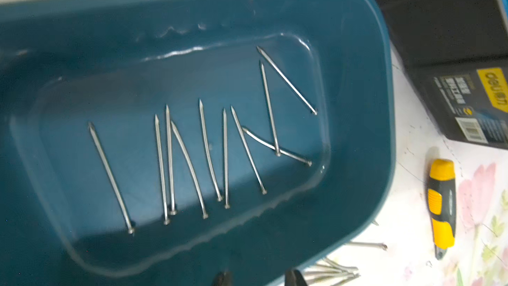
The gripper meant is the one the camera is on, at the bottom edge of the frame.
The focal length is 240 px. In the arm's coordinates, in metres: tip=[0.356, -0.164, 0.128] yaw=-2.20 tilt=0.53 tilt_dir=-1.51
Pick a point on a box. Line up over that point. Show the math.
Box: at (359, 182)
Going straight down, the gripper lands at: (205, 201)
Error right in the picture ≈ 0.121 m
Error up in the picture ≈ 0.011 m
Picture right, in the arm's axes = (cos(yaw), sin(yaw)) = (cos(-2.20), sin(-2.20)) = (-0.589, -0.808)
Picture up, in the arm's axes = (-sin(yaw), cos(yaw)) = (0.808, -0.589)
Move = error right × picture right + error up × picture up = 0.121 × (-0.589, -0.808) + 0.011 × (0.808, -0.589) = (-0.062, -0.104) m
Target = tip + move = (0.356, -0.164) + (-0.062, -0.104) = (0.294, -0.268) m
Length of the move = √((-0.062)² + (-0.104)²) = 0.121 m
Lined up already (within 0.02 m)? 0.121 ≥ 0.02, so no
